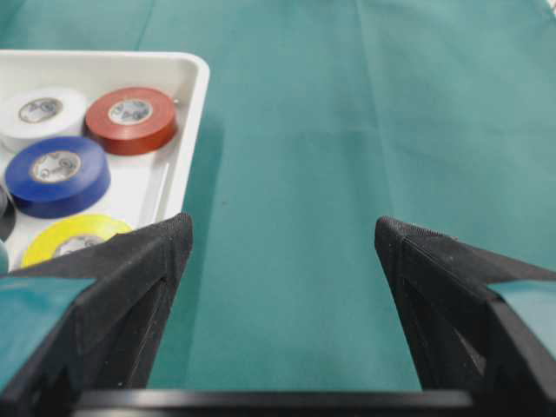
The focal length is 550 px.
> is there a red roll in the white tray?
Yes, there is.
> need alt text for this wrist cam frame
Gripper fingers over a green cloth-like surface, with a white tray of colored tape rolls at the left.
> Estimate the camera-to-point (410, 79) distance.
Approximately 22 inches
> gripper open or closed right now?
Open.
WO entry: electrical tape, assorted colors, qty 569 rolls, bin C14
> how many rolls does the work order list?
569 rolls
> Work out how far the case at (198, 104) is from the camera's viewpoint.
Approximately 18 inches
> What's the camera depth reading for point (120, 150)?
Approximately 18 inches
